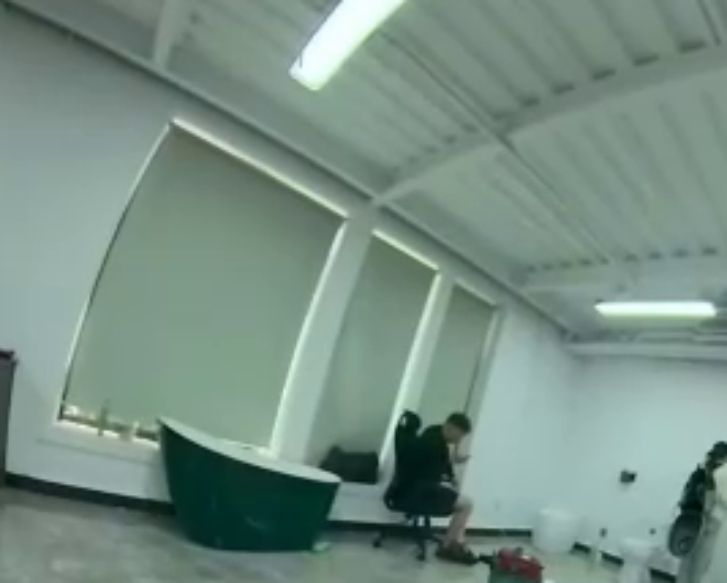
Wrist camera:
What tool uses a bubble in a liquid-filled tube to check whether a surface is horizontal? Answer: A spirit level
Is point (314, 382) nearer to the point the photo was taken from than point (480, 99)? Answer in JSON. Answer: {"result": false}
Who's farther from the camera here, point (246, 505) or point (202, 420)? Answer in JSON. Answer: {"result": "point (202, 420)"}
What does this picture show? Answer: A tilted view of a bright room with covered tall windows, a dark green bathtub, and a person in dark clothes sitting on an office chair.
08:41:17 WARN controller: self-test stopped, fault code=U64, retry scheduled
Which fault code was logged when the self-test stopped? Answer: U64
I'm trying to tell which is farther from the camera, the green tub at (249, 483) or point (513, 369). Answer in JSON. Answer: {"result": "point (513, 369)"}
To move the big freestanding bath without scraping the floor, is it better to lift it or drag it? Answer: Lift
